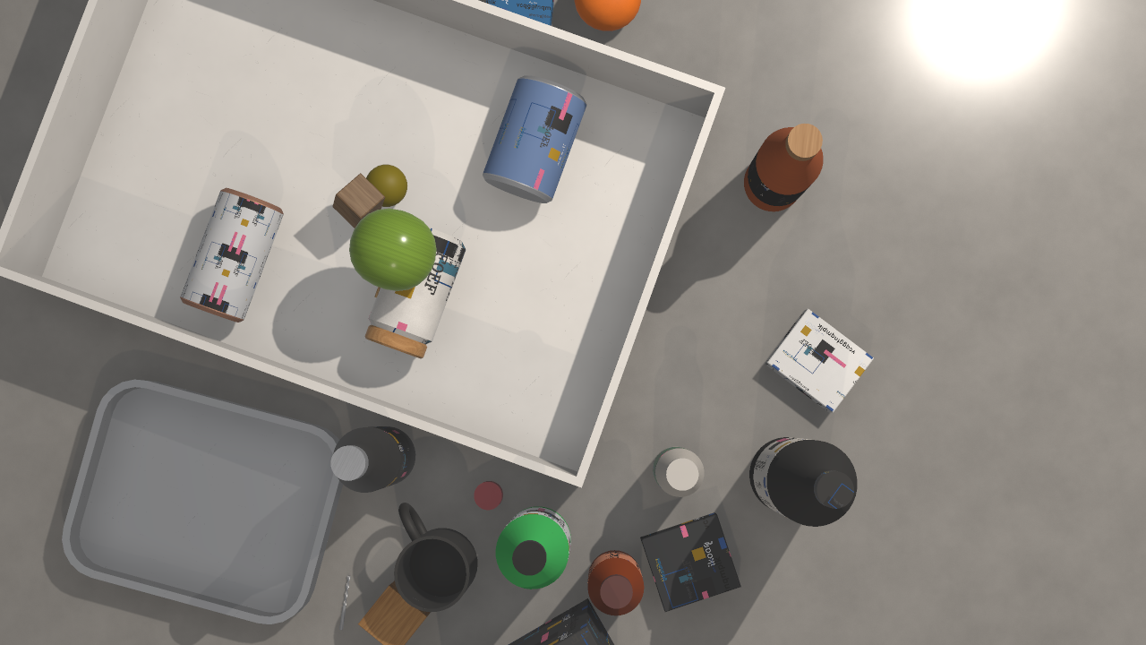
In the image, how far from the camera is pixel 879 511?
58.41 inches

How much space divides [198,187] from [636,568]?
1.938 ft

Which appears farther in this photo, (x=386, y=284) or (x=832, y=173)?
(x=832, y=173)

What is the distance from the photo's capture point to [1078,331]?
1.49m

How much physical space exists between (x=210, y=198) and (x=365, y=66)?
0.21 meters

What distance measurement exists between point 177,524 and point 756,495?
1.919ft

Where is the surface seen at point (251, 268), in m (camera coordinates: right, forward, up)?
(-0.318, 1.454, 0.053)

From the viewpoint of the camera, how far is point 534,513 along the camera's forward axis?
1377 millimetres

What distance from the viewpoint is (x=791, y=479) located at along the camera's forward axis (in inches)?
50.04

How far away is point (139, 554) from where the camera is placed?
1.49 m

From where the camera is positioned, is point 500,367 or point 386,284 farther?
point 500,367

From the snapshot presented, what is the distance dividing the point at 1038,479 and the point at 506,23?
0.70 m

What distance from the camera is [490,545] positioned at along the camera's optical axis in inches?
58.56

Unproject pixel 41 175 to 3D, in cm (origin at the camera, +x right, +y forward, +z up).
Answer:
(-51.3, 142.2, 14.2)

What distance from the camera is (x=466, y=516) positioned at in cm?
148.9

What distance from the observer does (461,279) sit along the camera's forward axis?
1502mm

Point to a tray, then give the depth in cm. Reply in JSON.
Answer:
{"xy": [203, 502], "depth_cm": 149.1}
